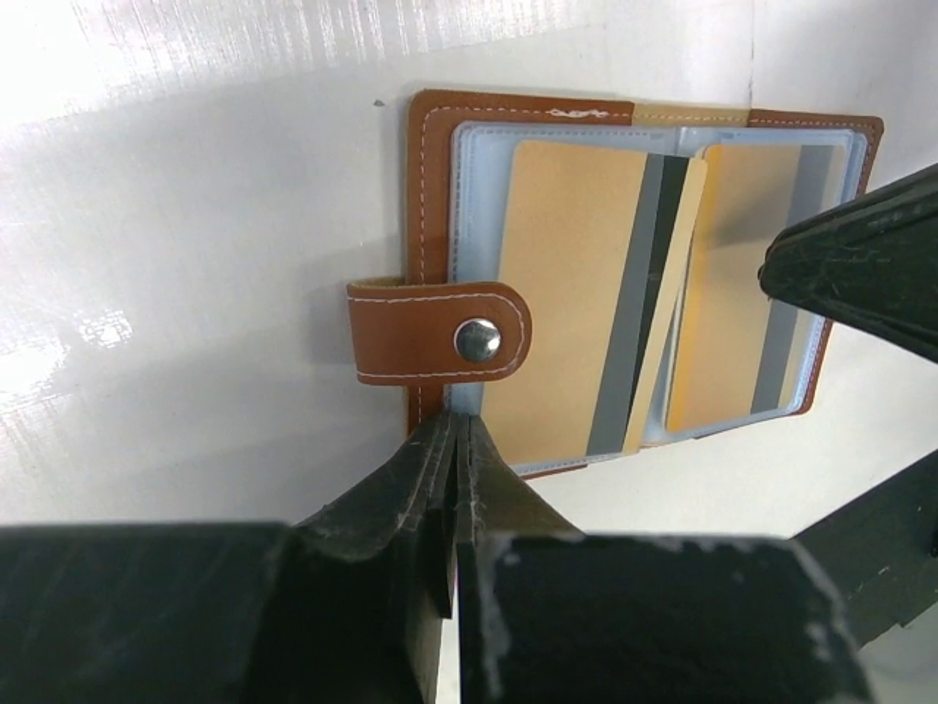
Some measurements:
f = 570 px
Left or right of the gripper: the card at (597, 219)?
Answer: right
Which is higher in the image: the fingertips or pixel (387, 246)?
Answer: pixel (387, 246)
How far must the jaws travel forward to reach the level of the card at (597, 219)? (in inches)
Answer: 1.4 in
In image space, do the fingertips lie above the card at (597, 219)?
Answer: no
